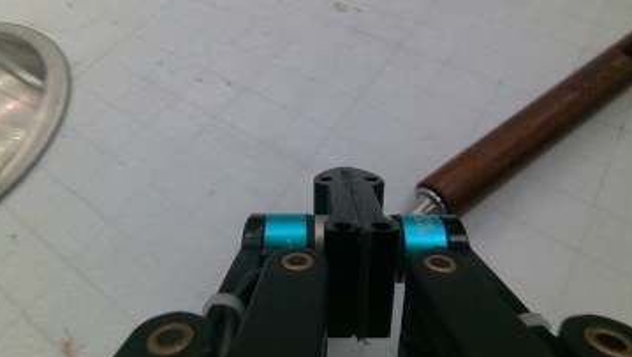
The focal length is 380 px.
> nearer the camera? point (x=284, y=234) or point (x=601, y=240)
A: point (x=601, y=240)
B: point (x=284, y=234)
B: point (x=284, y=234)
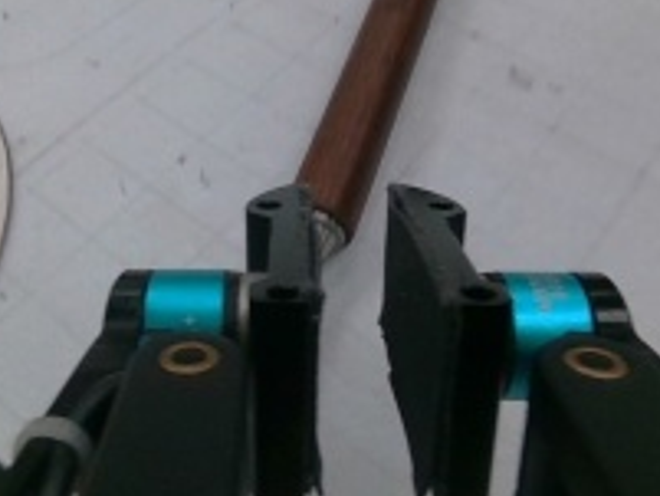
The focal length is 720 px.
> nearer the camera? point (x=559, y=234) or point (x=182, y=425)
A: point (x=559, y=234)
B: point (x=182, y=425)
B: point (x=182, y=425)
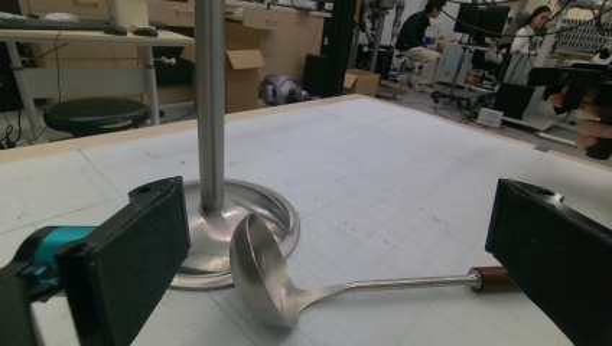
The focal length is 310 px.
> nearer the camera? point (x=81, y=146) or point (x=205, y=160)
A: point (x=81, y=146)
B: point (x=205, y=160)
B: point (x=205, y=160)
